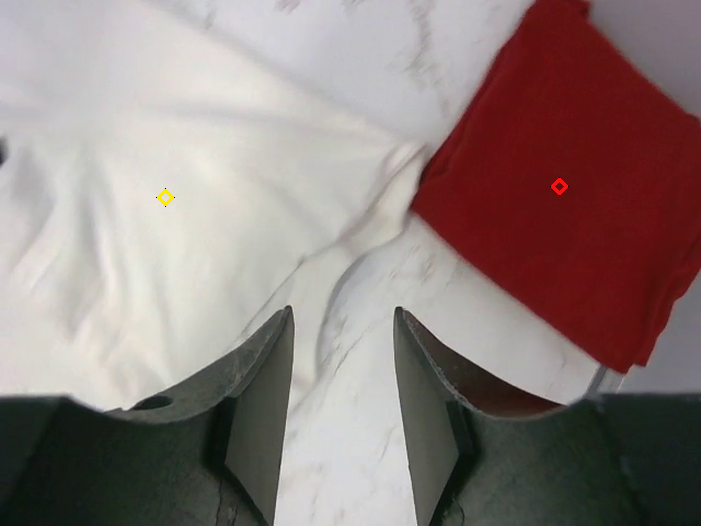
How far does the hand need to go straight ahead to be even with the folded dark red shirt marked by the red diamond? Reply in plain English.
The folded dark red shirt marked by the red diamond: 16.9 cm.
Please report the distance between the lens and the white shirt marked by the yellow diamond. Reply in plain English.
Maybe 28.6 cm.
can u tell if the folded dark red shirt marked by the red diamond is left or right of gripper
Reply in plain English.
That's right.
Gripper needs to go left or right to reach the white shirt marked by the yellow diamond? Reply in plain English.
Easy: left.
